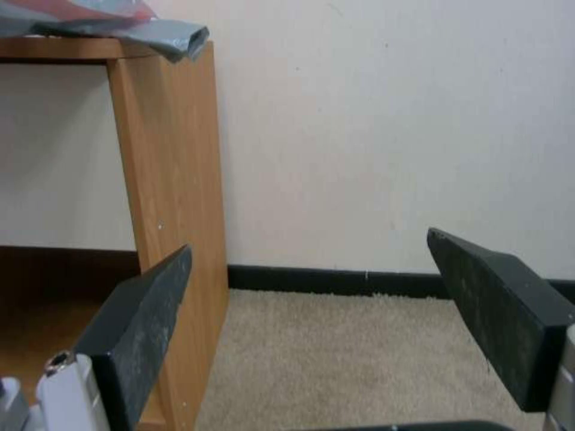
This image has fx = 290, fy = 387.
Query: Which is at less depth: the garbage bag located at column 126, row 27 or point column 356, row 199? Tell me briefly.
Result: That's the garbage bag located at column 126, row 27.
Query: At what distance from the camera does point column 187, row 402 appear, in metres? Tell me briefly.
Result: 0.442 m.
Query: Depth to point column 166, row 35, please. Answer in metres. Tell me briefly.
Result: About 0.274 m.
